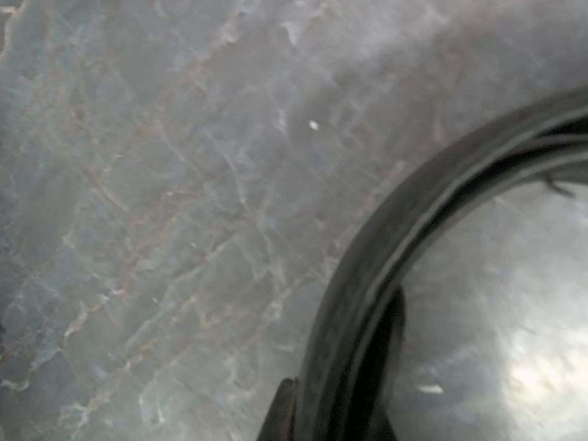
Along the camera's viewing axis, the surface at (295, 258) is ten centimetres out.
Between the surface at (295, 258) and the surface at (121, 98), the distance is seven centimetres.
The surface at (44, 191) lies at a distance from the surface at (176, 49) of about six centimetres.
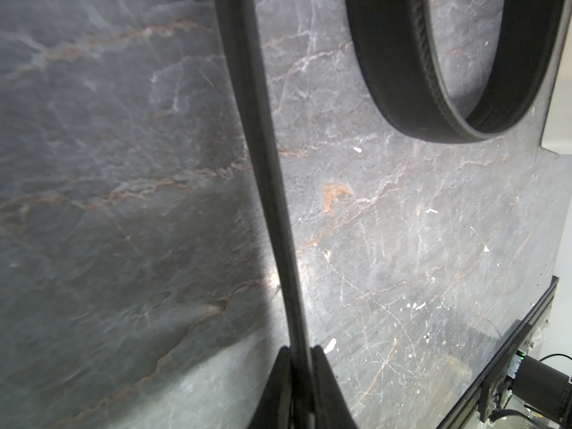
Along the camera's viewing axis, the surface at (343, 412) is six centimetres out.
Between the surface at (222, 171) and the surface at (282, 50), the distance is five centimetres.
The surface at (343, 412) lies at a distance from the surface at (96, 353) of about eight centimetres.
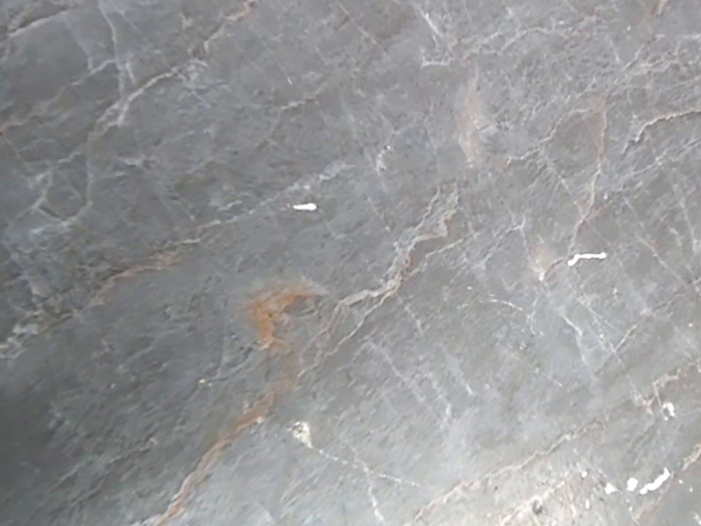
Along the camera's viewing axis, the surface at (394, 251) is nineteen centimetres out.
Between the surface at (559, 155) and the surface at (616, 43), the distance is five centimetres.
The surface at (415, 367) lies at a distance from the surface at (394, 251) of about three centimetres.
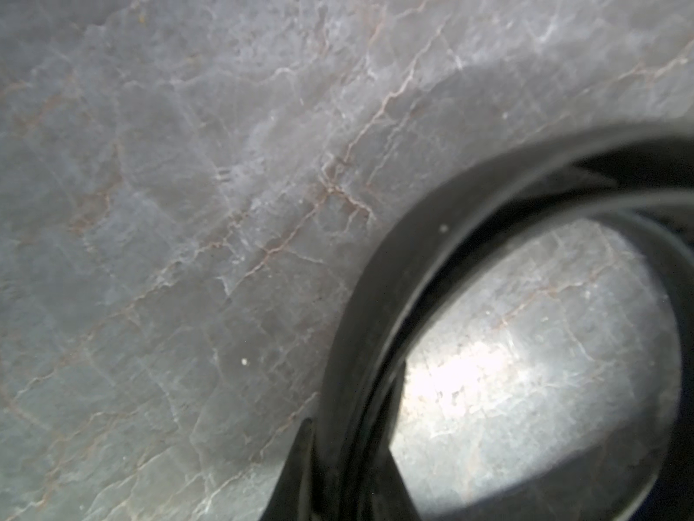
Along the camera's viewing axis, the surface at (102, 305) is eight centimetres out.
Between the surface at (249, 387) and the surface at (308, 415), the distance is two centimetres.
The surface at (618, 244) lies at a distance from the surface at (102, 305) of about seventeen centimetres.
